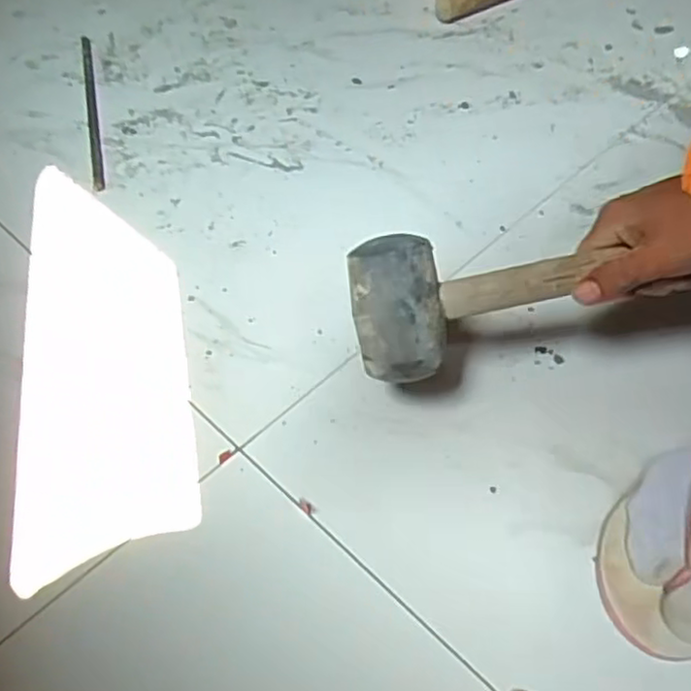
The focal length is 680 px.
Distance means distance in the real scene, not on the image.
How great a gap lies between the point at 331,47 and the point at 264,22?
0.13 metres

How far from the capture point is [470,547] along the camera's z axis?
44.7 cm

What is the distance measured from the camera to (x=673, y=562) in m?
0.40

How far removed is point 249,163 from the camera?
28.98 inches

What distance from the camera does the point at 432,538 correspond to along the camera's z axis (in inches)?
17.78

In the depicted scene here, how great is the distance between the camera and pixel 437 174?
706 millimetres

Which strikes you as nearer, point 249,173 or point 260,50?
point 249,173

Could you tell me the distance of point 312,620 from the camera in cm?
42.8

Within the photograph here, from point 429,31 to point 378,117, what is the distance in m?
0.22

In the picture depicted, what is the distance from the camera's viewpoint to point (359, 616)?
0.43 m

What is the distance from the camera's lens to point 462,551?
44.6 centimetres

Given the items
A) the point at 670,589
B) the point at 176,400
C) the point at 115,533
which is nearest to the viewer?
the point at 670,589

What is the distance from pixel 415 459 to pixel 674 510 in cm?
16.9

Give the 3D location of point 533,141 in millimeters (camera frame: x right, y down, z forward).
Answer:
(198, -215, 730)

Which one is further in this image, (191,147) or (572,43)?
(572,43)

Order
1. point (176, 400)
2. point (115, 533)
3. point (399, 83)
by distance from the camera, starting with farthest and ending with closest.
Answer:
point (399, 83)
point (176, 400)
point (115, 533)

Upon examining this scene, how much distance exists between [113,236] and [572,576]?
512mm

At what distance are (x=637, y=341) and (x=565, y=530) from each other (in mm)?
185

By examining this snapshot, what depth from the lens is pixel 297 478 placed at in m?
0.48

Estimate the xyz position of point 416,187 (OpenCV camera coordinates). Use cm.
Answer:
(7.2, -15.8, 69.2)

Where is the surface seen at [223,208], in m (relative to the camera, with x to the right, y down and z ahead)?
(-0.122, -0.136, 0.682)

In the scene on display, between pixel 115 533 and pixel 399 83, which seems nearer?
pixel 115 533

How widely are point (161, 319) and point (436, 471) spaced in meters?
0.27
